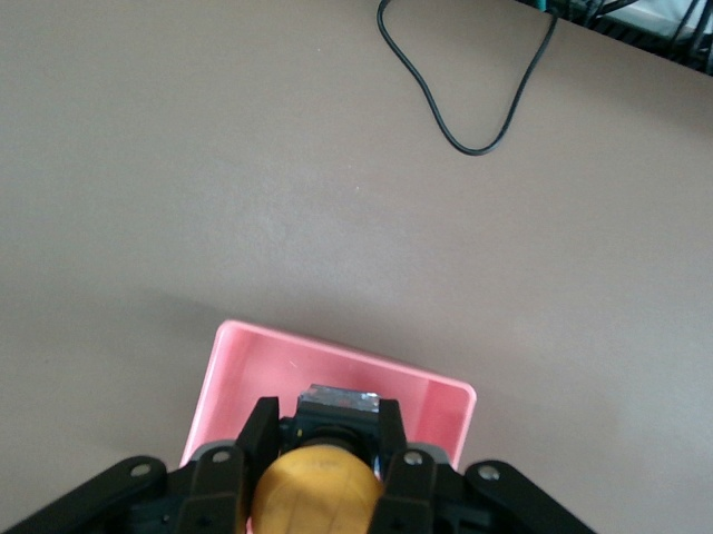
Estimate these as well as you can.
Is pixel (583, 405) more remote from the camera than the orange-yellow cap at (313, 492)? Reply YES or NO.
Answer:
YES.
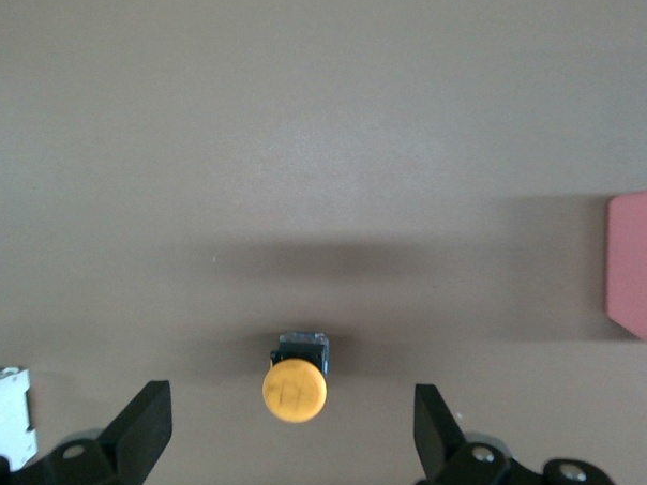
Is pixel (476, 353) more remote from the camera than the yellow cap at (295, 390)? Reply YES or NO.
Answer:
YES.
